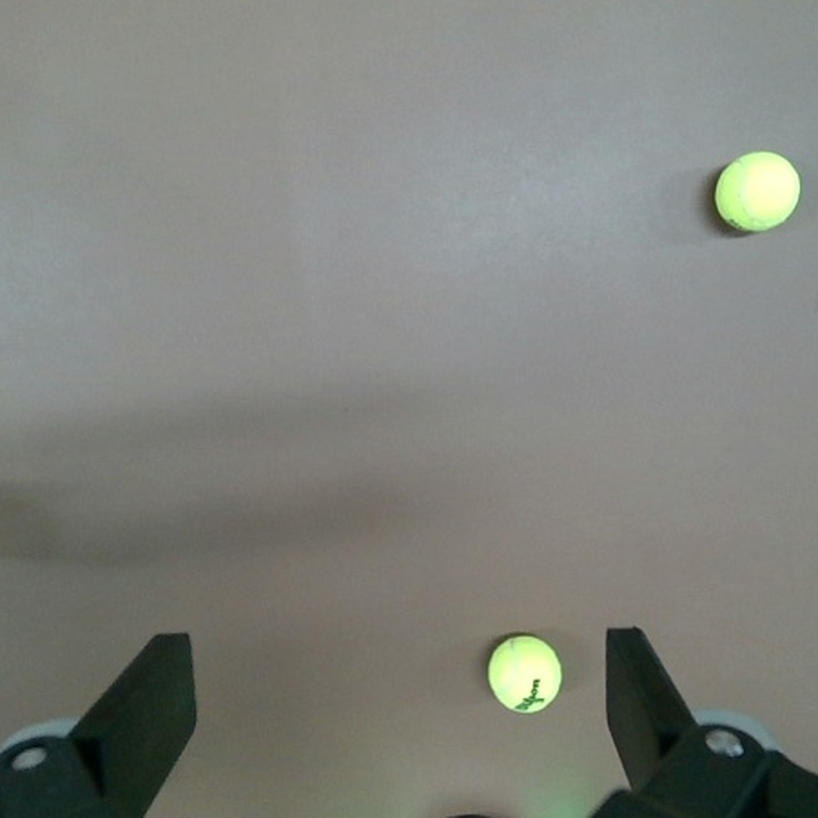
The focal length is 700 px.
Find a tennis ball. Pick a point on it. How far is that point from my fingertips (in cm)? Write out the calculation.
Where the fingertips would meet: pixel (400, 641), depth ≈ 16.4 cm
Tennis ball: pixel (525, 675), depth ≈ 63.7 cm
Forward = object depth − fingertip depth = 63.7 − 16.4 = 47.3 cm
Right of the fingertips ≈ 8.2 cm
Down from the fingertips ≈ 20.4 cm
Distance = √(forward² + right² + down²) = √(47.3² + 8.2² + 20.4²) = 52.2 cm
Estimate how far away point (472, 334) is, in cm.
64.5
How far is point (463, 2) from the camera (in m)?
0.60
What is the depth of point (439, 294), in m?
0.64
